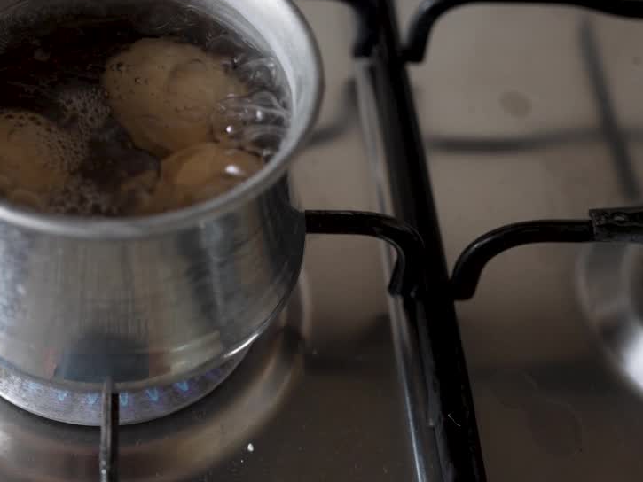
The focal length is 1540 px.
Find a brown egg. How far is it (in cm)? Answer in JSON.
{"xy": [167, 93], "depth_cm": 56.5}
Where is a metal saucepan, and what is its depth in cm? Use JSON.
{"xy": [58, 257], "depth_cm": 48.6}
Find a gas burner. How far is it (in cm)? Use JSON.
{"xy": [79, 441], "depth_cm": 58.5}
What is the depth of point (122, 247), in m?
0.479
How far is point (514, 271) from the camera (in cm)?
64.6
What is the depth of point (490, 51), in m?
0.722
